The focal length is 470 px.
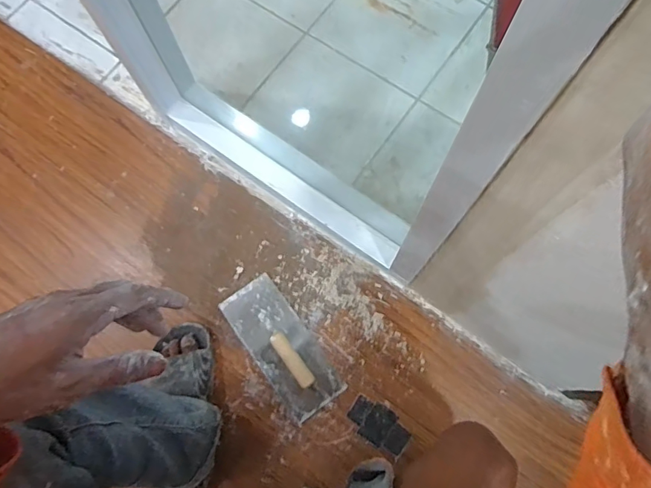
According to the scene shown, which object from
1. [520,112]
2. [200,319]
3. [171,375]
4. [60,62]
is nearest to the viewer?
[520,112]

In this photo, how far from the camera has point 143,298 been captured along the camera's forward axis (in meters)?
0.354

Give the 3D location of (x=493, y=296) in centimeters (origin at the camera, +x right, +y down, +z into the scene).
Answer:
(30.9, 9.6, 87.1)

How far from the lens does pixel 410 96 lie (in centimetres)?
101.8

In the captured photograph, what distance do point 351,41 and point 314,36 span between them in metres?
0.085

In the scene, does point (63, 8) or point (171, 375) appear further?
point (63, 8)

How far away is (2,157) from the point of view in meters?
1.006

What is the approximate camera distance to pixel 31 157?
3.281ft

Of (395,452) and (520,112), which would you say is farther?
(395,452)

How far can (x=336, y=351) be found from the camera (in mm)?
881

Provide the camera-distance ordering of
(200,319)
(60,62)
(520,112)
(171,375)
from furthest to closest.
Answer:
(60,62) → (200,319) → (171,375) → (520,112)

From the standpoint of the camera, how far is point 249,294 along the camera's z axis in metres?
0.907

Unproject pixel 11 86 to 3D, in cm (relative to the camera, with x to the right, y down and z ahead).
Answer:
(-71.3, -35.7, 107.6)

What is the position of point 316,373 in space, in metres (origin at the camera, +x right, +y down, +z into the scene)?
(-0.017, 0.237, 0.868)

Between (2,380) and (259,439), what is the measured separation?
62.3 cm

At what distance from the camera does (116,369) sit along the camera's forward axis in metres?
0.330

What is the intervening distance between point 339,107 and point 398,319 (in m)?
0.471

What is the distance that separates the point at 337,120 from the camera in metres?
1.020

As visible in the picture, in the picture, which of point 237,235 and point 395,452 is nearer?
point 395,452

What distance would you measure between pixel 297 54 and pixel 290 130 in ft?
0.623

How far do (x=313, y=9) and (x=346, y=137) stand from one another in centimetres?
34.0

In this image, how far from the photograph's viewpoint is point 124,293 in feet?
1.135

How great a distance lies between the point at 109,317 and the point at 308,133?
75.0 centimetres
